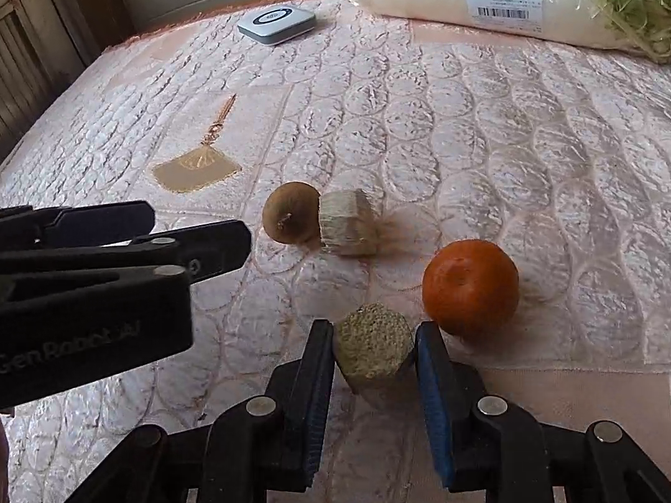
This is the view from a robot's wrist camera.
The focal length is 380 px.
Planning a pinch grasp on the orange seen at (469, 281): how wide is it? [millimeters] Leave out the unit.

33

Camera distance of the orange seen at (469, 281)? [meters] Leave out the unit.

0.119

